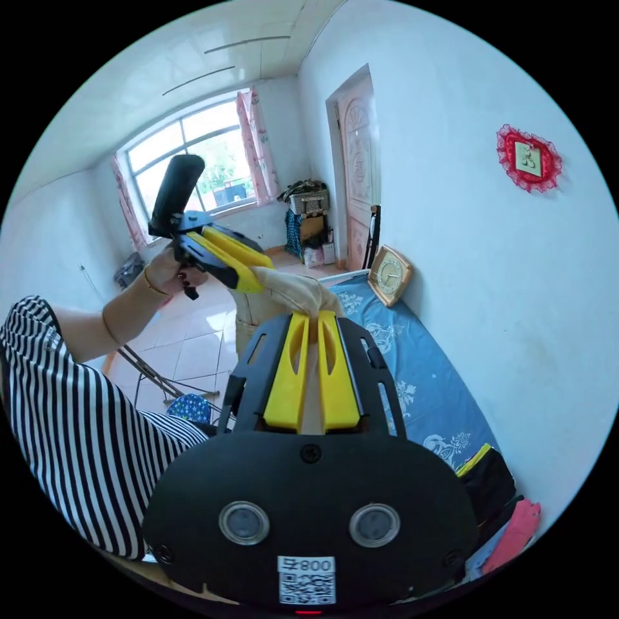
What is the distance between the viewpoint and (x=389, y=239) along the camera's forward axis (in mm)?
1290

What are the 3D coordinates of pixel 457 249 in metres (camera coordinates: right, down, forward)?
(0.719, -0.322, 0.699)

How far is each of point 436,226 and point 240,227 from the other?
3309 millimetres

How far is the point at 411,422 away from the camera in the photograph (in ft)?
2.370

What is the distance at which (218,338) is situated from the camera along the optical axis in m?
2.230

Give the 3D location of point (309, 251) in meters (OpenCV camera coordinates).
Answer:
(-0.058, -1.002, 2.797)

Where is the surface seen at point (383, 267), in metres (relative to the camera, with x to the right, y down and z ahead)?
(0.568, -0.374, 1.361)

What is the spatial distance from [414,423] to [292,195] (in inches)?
114.55

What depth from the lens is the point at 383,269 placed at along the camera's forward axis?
4.465 ft

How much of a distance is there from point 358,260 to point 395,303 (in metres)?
1.171

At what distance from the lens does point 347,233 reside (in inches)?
96.96

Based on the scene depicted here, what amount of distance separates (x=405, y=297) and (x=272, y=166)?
304.4 centimetres

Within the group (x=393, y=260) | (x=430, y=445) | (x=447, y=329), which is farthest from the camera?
(x=393, y=260)

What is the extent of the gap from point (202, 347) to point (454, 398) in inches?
104.48

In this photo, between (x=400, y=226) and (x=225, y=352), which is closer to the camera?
(x=400, y=226)

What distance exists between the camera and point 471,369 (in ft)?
2.402

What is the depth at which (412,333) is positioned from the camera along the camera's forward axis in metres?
1.108

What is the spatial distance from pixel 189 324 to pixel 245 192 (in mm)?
2531

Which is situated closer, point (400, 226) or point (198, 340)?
point (400, 226)

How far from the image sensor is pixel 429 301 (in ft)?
3.391

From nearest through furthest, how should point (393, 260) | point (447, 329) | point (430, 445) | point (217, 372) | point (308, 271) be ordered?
point (430, 445) < point (447, 329) < point (393, 260) < point (217, 372) < point (308, 271)

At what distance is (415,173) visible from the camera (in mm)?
760

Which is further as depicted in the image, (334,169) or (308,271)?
(308,271)
